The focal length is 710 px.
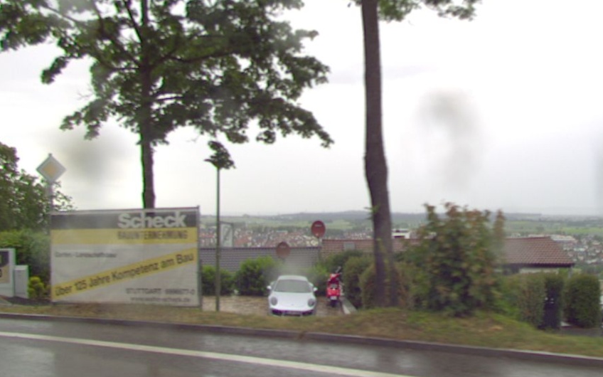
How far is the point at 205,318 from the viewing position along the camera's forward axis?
1116 cm

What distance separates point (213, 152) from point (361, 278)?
11685 millimetres

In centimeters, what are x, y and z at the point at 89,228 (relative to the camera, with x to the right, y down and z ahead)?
(-408, 77, 1412)

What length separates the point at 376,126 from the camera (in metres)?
10.5

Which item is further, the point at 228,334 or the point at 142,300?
the point at 142,300

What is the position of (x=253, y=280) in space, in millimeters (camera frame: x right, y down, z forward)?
(-2024, 3856, 30631)

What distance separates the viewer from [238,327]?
406 inches

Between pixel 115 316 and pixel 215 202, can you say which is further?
pixel 215 202

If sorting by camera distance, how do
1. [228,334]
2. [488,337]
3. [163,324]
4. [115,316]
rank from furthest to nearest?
[115,316] > [163,324] > [228,334] > [488,337]

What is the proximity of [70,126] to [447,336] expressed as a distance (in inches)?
442

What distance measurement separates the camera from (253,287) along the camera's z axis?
101ft

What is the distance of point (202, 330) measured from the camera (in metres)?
10.6

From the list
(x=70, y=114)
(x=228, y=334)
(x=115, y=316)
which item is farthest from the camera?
(x=70, y=114)

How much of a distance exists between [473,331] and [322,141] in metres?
7.10

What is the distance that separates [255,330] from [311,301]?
631 inches

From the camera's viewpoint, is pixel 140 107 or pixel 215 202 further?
pixel 215 202

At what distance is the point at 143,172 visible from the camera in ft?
47.8

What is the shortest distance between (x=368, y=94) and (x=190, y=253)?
4.64 m

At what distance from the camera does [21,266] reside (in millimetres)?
27581

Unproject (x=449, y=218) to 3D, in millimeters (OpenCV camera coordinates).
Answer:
(2050, 408, 9681)

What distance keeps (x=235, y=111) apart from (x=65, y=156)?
3.52 metres

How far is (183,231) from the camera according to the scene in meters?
13.2

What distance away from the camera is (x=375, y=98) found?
10514 mm
